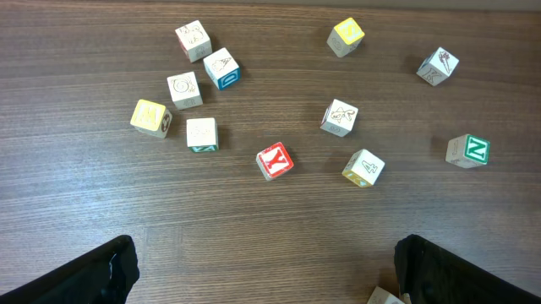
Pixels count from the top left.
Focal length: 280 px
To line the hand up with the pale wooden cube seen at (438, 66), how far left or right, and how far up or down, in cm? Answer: 20.8 cm to the right; 2.0 cm up
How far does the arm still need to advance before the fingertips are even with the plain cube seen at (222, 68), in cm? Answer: Approx. 24.8 cm
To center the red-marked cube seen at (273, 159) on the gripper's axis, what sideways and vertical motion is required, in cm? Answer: 0.3 cm to the right; 6.2 cm down
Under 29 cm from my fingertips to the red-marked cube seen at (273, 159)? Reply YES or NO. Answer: YES
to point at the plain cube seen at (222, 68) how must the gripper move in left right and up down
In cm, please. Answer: 5.5 cm to the left; 2.1 cm up
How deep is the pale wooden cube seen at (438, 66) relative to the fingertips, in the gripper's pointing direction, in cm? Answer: Approx. 28.1 cm
